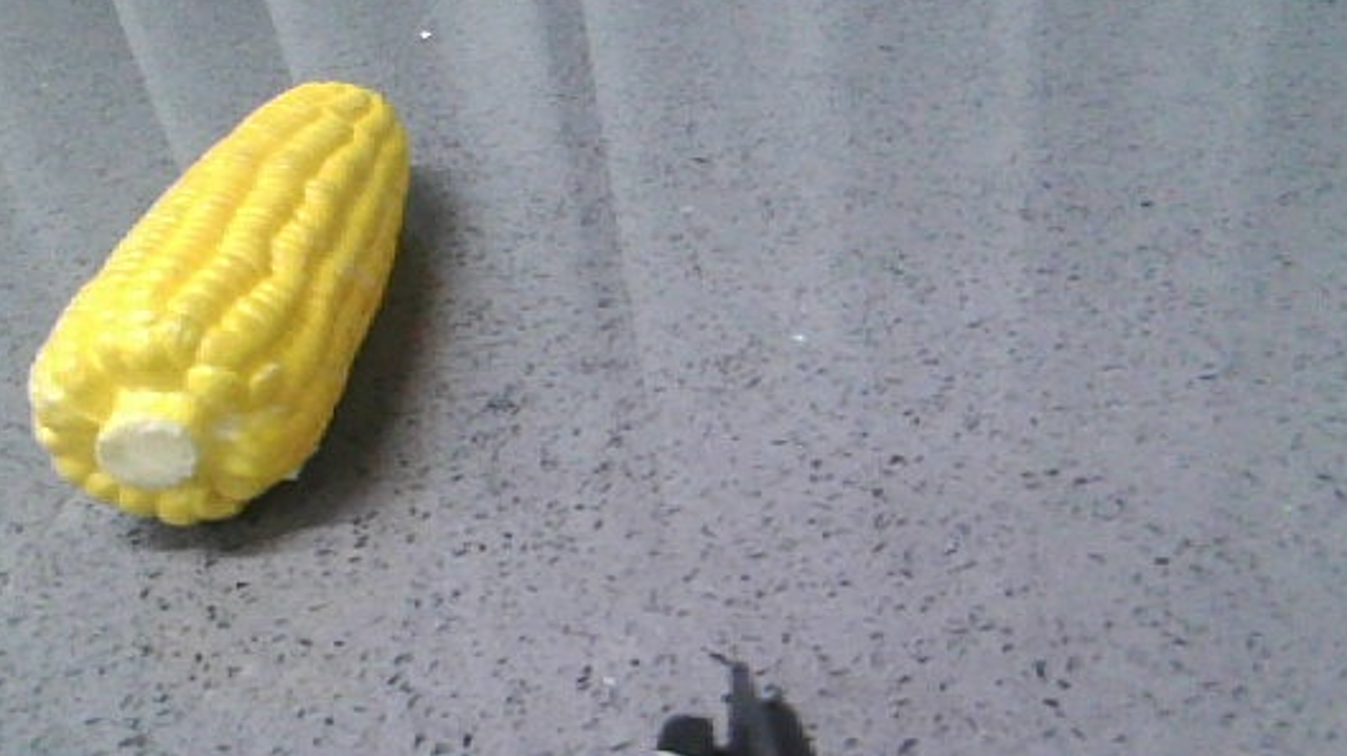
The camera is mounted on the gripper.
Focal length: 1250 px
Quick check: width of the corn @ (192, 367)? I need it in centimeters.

4.9

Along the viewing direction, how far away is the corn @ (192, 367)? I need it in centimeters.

21.4

